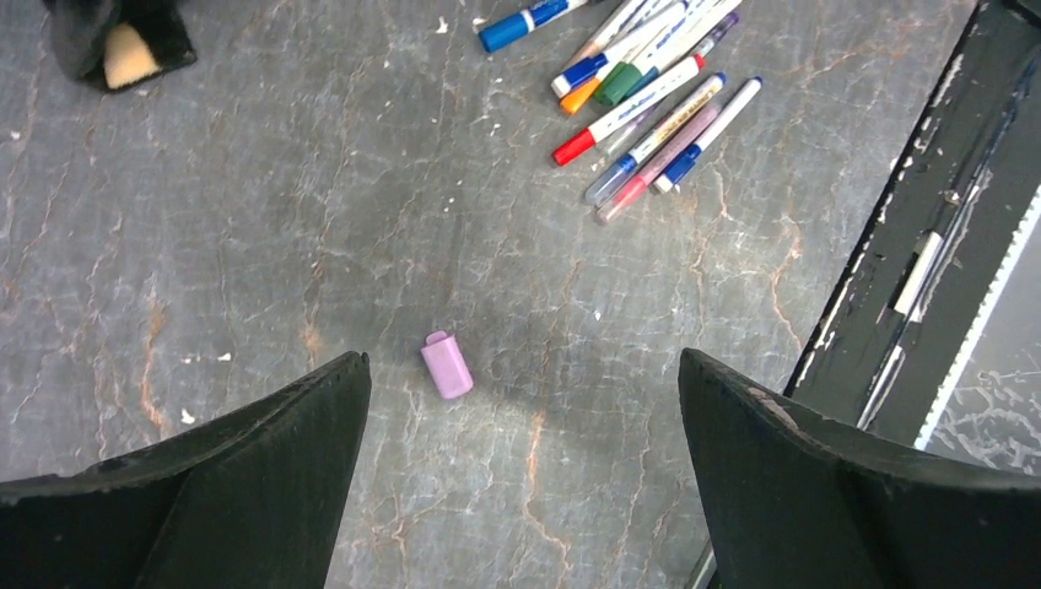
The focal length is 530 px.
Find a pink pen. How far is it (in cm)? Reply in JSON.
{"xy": [702, 119], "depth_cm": 37.9}
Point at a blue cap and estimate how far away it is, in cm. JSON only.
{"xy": [507, 30], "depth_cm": 35.5}
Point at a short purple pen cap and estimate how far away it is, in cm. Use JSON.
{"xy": [442, 356], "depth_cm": 35.4}
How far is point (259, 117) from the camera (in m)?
0.348
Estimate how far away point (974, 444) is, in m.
0.430
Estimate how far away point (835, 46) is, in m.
0.399
